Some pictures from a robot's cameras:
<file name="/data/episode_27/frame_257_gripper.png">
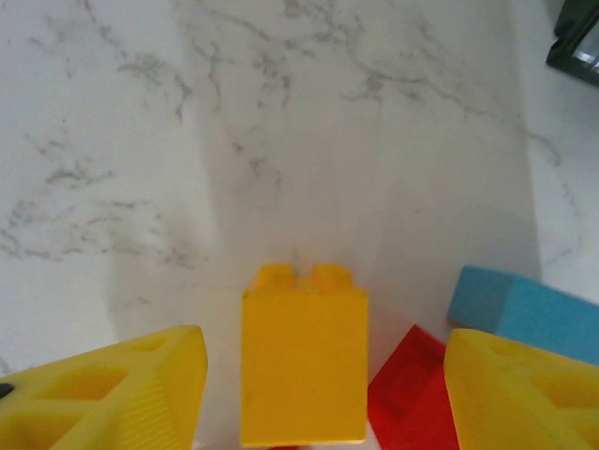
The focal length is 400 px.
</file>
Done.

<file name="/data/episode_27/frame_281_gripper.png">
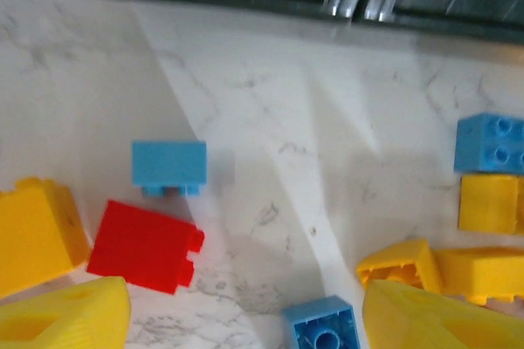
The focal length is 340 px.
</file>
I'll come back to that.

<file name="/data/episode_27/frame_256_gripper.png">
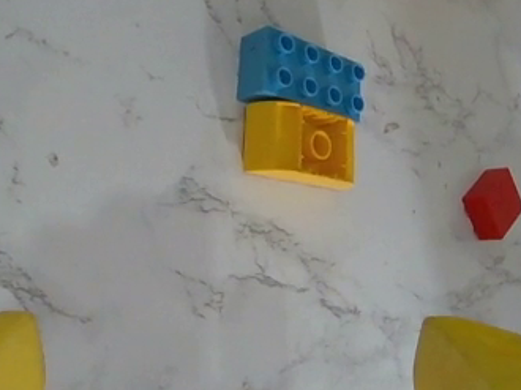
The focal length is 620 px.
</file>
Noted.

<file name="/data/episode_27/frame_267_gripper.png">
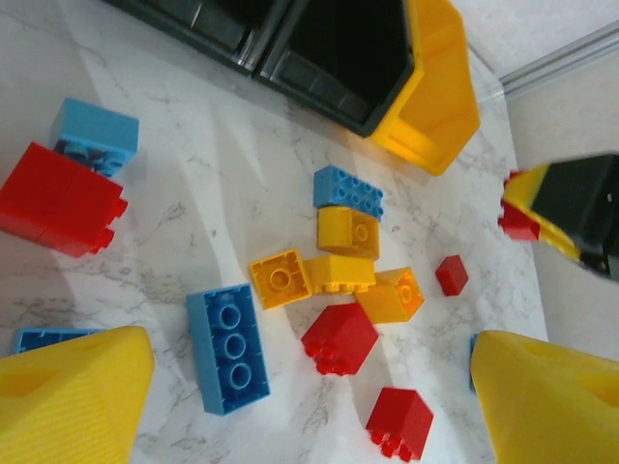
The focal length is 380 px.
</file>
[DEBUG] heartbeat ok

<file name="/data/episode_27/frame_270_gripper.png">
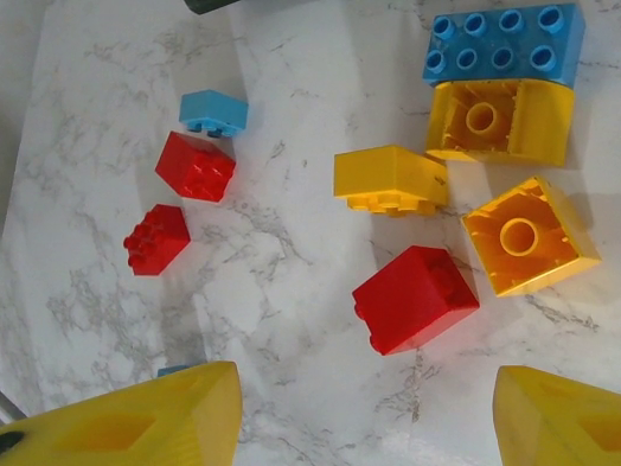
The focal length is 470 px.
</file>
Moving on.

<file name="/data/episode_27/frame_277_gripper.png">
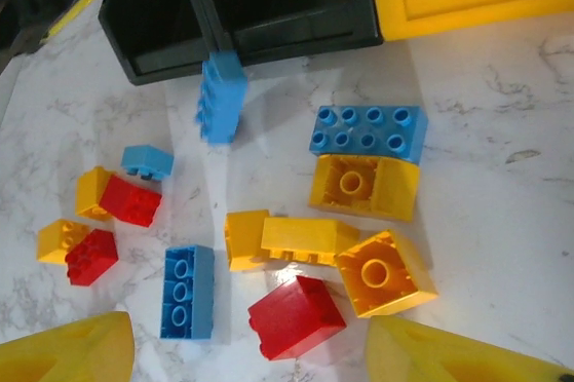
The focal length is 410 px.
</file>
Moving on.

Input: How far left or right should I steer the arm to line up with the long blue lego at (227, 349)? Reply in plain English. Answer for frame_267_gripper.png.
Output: Estimate: 4.7 cm left.
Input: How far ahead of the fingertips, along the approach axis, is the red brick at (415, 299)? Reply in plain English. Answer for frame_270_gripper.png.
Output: Close to 8.8 cm.
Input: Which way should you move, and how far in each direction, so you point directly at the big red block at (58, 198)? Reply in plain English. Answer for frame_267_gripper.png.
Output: Move 10.4 cm left and 0.8 cm up.
